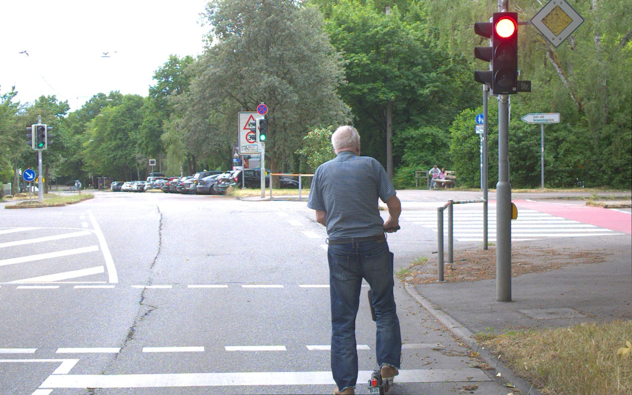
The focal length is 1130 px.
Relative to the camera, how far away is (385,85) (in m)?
60.4

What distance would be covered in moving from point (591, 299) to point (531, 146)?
3160 centimetres

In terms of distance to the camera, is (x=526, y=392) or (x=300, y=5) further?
(x=300, y=5)

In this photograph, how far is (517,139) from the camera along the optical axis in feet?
128

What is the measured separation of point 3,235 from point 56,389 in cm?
1528

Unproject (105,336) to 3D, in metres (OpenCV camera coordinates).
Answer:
(-1.91, 1.30, 10.30)

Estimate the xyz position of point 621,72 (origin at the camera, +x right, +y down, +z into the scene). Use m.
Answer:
(11.29, -4.42, 41.43)

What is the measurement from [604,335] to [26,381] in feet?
14.3

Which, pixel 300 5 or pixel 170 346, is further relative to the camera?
pixel 300 5

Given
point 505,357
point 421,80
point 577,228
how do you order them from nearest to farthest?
point 505,357 < point 577,228 < point 421,80

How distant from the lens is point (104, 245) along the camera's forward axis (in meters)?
20.6

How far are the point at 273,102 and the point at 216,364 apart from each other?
140 feet

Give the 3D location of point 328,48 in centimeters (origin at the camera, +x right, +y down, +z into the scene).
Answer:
(68, -664, 5210)

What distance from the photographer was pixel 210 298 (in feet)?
43.6

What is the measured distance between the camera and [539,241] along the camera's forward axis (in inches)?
877

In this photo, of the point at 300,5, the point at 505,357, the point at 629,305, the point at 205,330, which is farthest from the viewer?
the point at 300,5

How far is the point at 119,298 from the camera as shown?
517 inches

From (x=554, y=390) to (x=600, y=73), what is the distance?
36.0m

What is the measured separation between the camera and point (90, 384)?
318 inches

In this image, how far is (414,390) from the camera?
7871 millimetres

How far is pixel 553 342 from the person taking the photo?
28.2 feet

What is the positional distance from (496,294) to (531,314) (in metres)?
2.02

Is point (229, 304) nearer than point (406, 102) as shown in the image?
Yes
